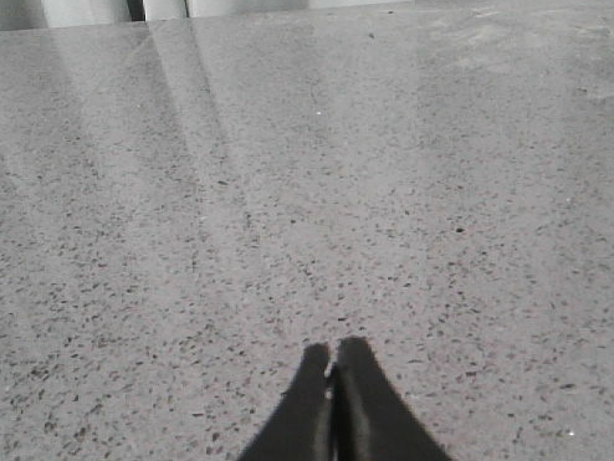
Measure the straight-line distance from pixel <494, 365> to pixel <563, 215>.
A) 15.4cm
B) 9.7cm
B

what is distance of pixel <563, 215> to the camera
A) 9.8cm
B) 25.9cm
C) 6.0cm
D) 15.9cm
B

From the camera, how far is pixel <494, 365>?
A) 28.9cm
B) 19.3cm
B

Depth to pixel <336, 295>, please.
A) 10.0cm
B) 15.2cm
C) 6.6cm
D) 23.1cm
D

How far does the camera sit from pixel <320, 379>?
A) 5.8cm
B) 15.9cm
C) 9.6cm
C

